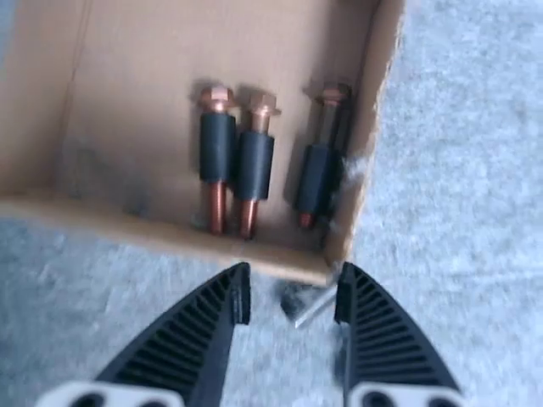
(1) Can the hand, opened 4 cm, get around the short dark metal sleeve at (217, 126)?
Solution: Yes.
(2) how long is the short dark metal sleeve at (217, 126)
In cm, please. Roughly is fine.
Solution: 3 cm.
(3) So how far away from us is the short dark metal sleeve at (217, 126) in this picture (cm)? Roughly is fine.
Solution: 19 cm.
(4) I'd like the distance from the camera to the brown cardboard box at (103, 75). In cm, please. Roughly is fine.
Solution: 20 cm.
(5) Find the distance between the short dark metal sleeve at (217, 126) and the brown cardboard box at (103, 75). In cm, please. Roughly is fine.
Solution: 7 cm.
